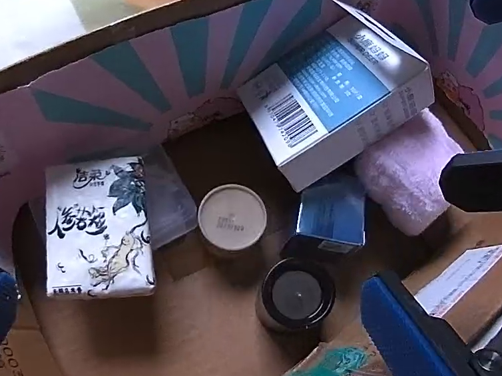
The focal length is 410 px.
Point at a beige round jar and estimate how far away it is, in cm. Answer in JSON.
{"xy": [232, 216], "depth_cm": 21.3}
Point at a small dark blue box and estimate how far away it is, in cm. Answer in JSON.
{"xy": [329, 215], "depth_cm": 19.8}
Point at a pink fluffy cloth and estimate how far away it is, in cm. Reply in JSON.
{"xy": [410, 175], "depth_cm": 18.1}
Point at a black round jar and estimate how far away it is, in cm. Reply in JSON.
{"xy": [295, 303], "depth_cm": 19.9}
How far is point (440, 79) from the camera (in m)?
0.249
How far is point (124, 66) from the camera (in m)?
0.184
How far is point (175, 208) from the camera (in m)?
0.229
